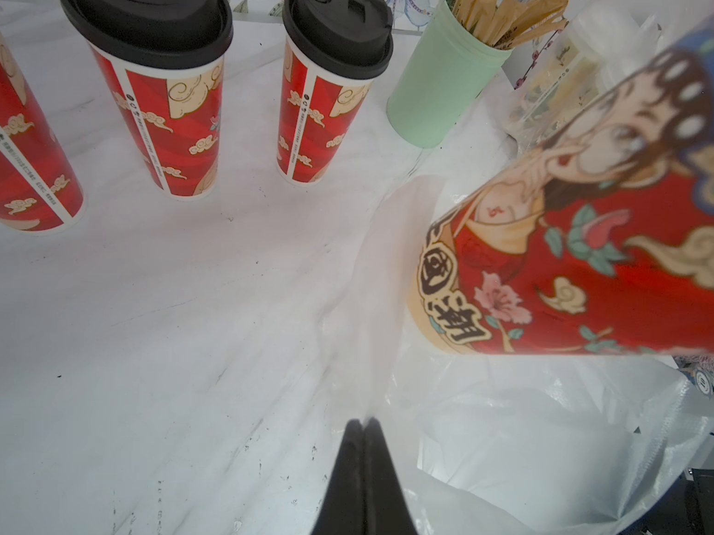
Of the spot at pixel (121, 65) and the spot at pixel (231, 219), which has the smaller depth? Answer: the spot at pixel (121, 65)
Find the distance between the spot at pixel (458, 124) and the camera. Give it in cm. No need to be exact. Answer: approximately 52 cm
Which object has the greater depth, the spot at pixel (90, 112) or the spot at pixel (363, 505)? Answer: the spot at pixel (90, 112)
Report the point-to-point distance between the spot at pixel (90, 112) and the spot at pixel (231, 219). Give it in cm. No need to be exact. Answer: approximately 17 cm
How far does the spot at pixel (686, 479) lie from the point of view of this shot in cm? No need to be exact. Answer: approximately 33 cm
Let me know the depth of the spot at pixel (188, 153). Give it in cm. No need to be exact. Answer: approximately 26 cm
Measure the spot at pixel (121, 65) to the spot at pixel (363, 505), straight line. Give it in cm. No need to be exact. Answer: approximately 23 cm
